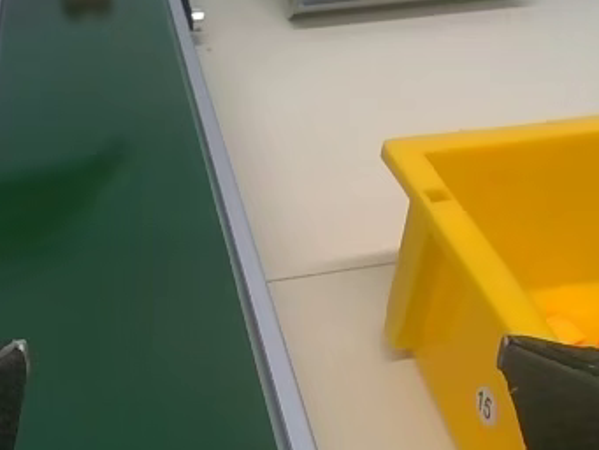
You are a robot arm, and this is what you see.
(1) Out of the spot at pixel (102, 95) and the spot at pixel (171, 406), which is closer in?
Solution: spot at pixel (171, 406)
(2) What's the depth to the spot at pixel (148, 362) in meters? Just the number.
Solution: 0.177
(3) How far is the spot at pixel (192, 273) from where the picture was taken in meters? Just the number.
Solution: 0.204
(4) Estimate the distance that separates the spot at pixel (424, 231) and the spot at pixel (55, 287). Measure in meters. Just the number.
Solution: 0.115
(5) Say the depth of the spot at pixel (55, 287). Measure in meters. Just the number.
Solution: 0.197
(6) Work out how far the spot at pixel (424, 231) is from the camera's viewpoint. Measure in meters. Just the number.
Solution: 0.226
